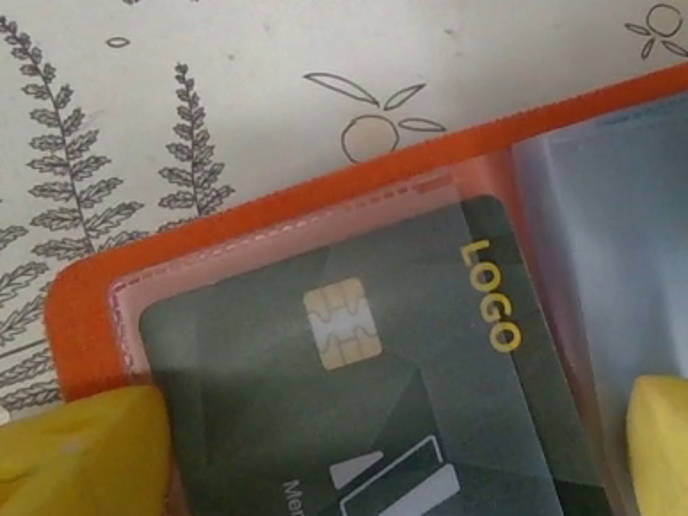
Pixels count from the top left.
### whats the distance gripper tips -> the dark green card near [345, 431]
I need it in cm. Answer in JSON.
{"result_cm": 0.7}

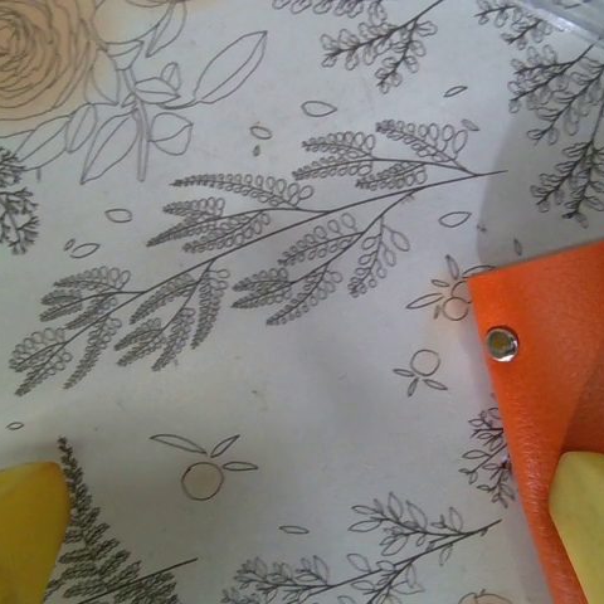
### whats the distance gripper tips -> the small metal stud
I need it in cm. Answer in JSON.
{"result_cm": 4.6}

